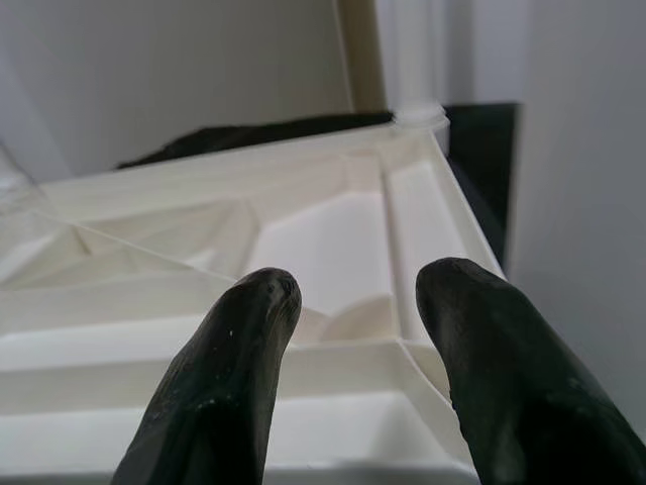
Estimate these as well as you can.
What's the distance from my viewpoint to the surface at (386,353)? A rough figure will do. Answer in a sentence.
From the viewpoint of this photo, the surface at (386,353) is 15cm away.
Calculate the distance from the surface at (221,319) to the surface at (226,364). A rough figure will do. Answer in a sentence.
The 3D distance between the surface at (221,319) and the surface at (226,364) comes to 1cm.
Which has the lower depth value, the surface at (226,364) or the surface at (388,347)? Answer in a sentence.
For the surface at (226,364) versus the surface at (388,347), closer to the camera is the surface at (226,364).
What distance is the surface at (412,37) from the camera at? A rough figure will do. Answer in a sentence.
The distance between the lens and the surface at (412,37) is 33cm.
Which one is more in the foreground, the surface at (422,158) or the surface at (231,362)? Answer in a sentence.
Between the surface at (422,158) and the surface at (231,362), the one closer to the camera is the surface at (231,362).
What distance is there between the surface at (422,158) and the surface at (386,353)? A rough figure will do. Answer in a sentence.
As the crow flies, the surface at (422,158) to the surface at (386,353) is 24cm.
Camera distance of the surface at (221,319)? A rough figure will do. Tell me briefly.
From the lens, the surface at (221,319) is about 7cm away.
how far apart the surface at (231,362) and the surface at (388,347)
A rough figure will do. Answer in a sentence.
The segment joining the surface at (231,362) and the surface at (388,347) has a length of 9cm.
